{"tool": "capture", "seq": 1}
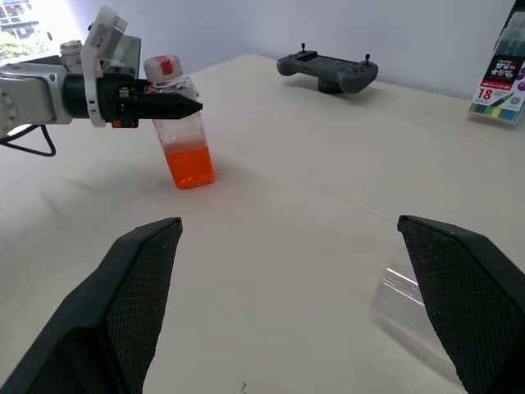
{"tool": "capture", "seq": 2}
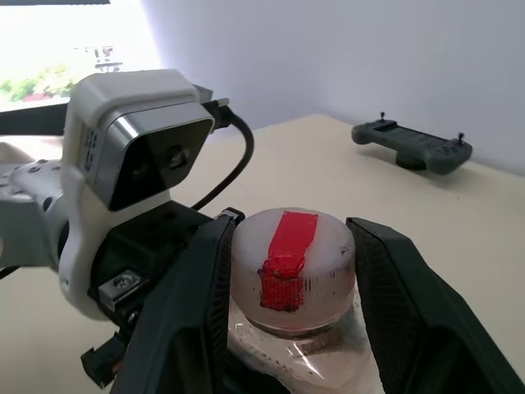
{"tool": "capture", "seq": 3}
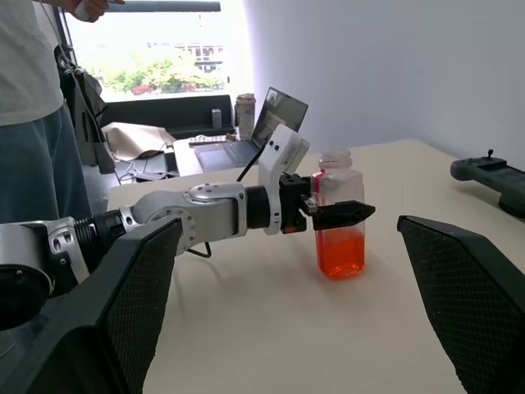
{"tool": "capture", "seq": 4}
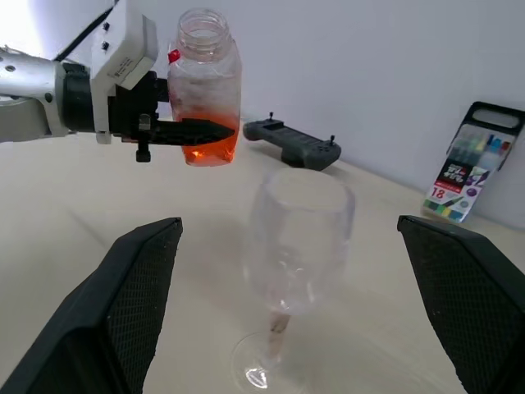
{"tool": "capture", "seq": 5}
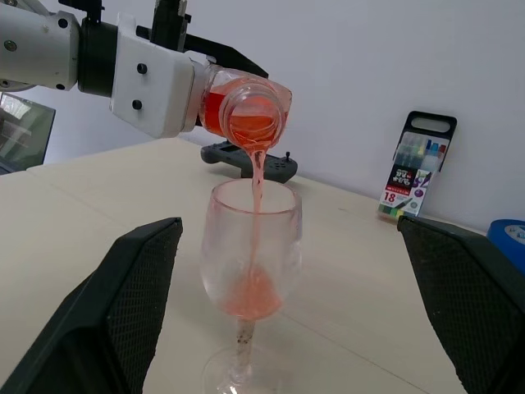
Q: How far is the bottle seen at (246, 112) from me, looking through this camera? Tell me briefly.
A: Somewhere near 201 millimetres.
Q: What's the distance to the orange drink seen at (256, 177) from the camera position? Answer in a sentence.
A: I'd estimate 223 millimetres.
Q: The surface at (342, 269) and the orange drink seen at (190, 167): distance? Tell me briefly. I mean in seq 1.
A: Best guess: 221 millimetres.
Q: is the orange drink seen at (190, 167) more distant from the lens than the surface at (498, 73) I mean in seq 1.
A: nope
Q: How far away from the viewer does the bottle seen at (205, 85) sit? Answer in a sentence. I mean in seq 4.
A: That's 274 millimetres.
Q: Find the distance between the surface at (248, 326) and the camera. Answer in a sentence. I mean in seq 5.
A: The camera is 256 millimetres from the surface at (248, 326).
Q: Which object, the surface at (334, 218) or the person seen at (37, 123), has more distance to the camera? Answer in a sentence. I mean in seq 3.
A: It would be the person seen at (37, 123).
